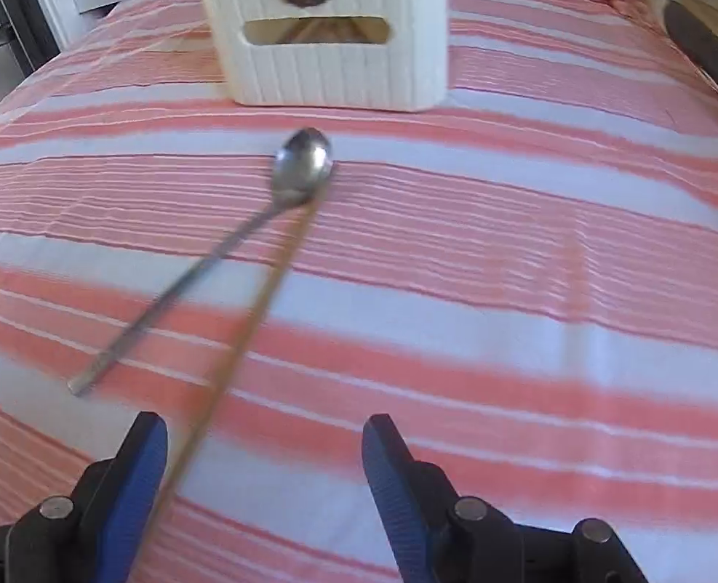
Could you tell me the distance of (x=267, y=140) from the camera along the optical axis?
0.27 metres

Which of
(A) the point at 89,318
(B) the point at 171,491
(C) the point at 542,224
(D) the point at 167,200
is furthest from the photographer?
(D) the point at 167,200

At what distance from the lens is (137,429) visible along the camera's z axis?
0.316 ft

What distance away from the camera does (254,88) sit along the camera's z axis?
28.5 cm

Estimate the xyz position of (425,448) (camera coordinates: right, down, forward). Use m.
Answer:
(0.024, 0.053, 0.148)

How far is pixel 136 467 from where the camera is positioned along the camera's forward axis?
83 millimetres

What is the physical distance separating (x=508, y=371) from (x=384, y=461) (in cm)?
8.3

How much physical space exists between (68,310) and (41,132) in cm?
25.1

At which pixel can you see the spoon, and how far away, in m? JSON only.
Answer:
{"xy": [303, 163], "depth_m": 0.220}

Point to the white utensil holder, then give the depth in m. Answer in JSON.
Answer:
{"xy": [336, 25], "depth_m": 0.238}

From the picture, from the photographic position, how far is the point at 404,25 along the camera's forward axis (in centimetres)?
23.1

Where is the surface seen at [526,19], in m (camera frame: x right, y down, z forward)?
(0.200, -0.292, 0.403)

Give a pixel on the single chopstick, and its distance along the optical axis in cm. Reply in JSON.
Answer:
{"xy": [249, 323], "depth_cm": 18.0}

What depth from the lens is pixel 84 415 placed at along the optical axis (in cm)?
15.3

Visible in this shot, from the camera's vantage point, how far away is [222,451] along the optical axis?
146mm

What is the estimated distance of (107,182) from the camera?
25.4cm

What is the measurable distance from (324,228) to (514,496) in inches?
5.70

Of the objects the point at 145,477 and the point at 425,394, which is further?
the point at 425,394

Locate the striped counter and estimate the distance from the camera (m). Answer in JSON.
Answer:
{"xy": [561, 265], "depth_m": 0.196}

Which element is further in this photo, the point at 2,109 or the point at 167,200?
the point at 2,109

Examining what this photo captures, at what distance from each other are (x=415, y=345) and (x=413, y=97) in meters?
0.18
